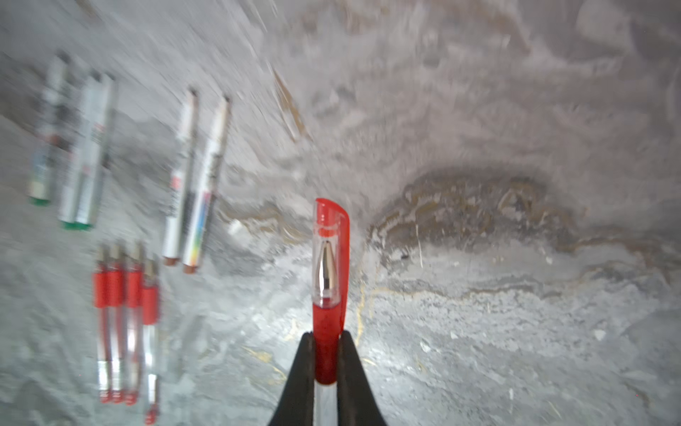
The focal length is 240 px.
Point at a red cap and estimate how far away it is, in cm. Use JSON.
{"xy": [150, 291], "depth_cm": 21.2}
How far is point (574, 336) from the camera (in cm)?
14.1
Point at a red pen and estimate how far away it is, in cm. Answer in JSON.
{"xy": [100, 269], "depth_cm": 22.8}
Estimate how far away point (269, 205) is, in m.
0.185
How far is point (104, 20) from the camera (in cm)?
22.0
